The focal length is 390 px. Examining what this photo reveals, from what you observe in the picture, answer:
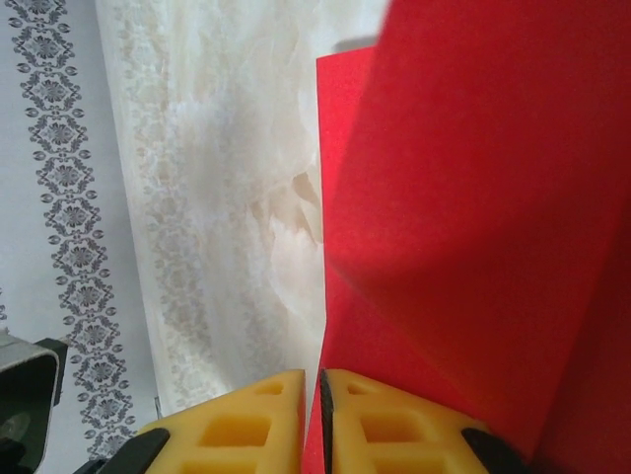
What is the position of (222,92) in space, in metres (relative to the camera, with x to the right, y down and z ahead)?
(-0.037, -0.059, 0.154)

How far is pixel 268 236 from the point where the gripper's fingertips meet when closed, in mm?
59

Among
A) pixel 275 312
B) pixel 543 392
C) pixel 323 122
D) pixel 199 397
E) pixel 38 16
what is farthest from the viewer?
pixel 38 16

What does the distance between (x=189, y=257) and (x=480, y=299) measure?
0.706 feet

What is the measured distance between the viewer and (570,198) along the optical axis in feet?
0.162

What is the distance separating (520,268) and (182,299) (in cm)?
27.0

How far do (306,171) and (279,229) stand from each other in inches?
1.06

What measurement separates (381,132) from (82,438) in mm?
691

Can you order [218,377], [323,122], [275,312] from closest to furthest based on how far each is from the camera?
[323,122] < [275,312] < [218,377]

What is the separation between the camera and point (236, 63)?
138 mm

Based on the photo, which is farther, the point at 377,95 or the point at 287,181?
the point at 287,181

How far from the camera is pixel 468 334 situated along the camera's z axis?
0.064m

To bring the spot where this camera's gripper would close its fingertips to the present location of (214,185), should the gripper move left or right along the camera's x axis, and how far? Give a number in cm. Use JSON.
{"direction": "left", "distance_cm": 4.8}

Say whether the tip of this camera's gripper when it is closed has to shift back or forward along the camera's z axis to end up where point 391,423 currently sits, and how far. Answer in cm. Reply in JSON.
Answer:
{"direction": "back", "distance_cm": 2.3}

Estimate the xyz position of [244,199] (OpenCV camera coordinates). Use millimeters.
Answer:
(-28, -16, 150)

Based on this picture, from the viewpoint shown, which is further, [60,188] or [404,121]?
[60,188]

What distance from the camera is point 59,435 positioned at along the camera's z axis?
1.830 ft

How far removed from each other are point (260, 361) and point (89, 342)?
1.732ft

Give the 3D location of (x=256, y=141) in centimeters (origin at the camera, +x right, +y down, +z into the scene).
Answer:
(-2.0, -3.4, 13.2)

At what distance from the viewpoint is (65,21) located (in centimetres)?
54.8

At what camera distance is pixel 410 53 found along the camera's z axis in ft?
0.214

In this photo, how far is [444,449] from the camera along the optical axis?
0.058 metres

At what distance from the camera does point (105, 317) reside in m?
0.584

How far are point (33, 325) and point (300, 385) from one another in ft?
2.006

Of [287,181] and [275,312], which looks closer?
[287,181]

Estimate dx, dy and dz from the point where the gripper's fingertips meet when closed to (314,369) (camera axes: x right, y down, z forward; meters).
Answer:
(-0.001, 0.005, 0.028)

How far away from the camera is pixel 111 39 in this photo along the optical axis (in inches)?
16.54
